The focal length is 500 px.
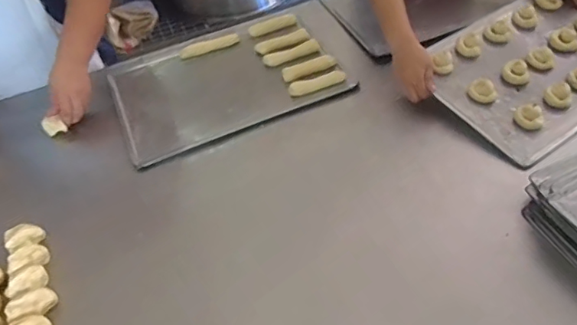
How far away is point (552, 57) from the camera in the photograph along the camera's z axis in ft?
3.15

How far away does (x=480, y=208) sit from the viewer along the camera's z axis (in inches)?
29.25

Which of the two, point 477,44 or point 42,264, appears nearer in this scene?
point 42,264

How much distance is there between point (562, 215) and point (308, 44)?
0.69 meters

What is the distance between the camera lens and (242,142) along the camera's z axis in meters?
0.96

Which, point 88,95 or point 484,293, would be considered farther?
point 88,95

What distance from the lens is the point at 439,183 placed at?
2.622ft

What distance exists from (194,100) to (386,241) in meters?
0.54

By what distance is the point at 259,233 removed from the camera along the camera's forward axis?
0.81 metres

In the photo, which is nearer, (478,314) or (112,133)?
(478,314)

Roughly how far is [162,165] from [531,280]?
2.180 feet

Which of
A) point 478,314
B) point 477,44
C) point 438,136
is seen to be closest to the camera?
point 478,314

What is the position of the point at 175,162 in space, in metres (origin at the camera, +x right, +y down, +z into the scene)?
(-0.199, 0.001, 0.969)

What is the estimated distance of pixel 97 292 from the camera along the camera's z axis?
0.78m

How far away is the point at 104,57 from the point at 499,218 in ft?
3.31

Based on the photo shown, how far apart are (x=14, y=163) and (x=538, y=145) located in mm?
976

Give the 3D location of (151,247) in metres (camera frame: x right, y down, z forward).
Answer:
(-0.208, 0.134, 0.826)

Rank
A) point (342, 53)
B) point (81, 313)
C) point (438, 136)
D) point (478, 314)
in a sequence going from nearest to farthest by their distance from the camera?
point (478, 314), point (81, 313), point (438, 136), point (342, 53)

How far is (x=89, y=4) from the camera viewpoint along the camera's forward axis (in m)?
1.11

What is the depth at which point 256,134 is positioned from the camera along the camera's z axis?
97.7cm

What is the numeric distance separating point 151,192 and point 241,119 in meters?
0.23

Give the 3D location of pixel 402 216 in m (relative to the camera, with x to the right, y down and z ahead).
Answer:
(0.182, 0.086, 0.777)

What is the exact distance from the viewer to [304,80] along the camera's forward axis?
3.425 ft
